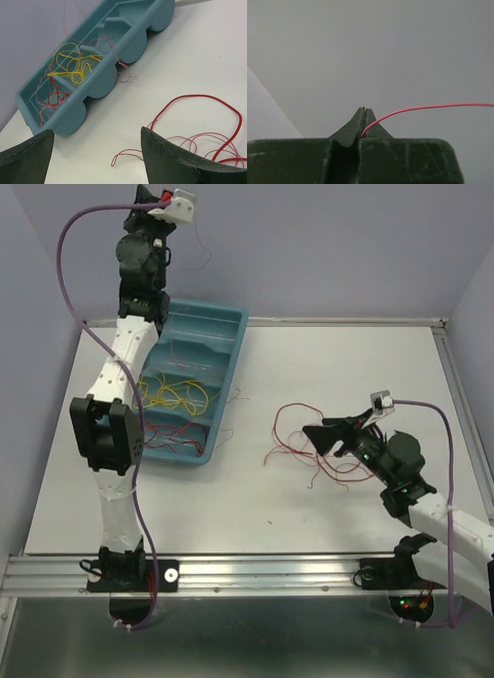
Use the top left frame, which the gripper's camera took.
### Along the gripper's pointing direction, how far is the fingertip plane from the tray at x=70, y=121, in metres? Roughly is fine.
0.16 m

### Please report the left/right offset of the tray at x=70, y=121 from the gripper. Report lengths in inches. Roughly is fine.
3 in to the left

